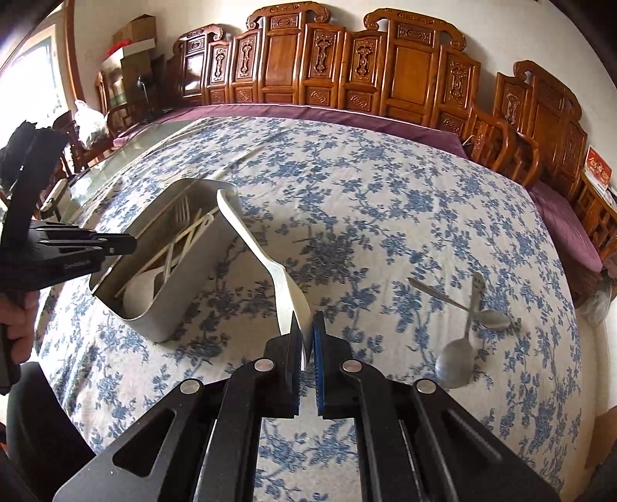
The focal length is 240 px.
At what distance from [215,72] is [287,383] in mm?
1757

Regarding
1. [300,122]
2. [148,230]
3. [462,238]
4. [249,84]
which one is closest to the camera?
[148,230]

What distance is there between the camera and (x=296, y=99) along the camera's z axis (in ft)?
3.588

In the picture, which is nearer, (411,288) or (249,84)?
(411,288)

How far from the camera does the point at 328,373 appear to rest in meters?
0.071

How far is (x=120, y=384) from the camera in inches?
6.60

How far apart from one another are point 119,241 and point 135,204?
0.253 m

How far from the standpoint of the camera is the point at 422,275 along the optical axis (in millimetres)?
258

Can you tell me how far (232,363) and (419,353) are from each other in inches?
7.00

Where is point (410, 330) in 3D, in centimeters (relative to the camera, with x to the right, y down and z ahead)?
(10.4, 7.0, 21.6)

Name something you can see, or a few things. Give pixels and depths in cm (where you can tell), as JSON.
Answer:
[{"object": "blue-flowered tablecloth", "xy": [386, 201], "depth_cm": 34.5}, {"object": "tray", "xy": [183, 273], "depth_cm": 20.9}, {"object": "white plastic spoon", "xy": [266, 263]}]

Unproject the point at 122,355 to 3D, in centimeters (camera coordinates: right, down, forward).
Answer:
(-20.6, 10.5, 18.9)

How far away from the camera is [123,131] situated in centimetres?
110.5

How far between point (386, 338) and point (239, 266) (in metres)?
0.178

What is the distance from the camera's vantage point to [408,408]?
58mm

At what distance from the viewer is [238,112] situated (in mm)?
1032

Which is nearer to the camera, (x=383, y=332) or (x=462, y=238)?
(x=383, y=332)

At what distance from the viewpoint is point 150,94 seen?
3.635 ft
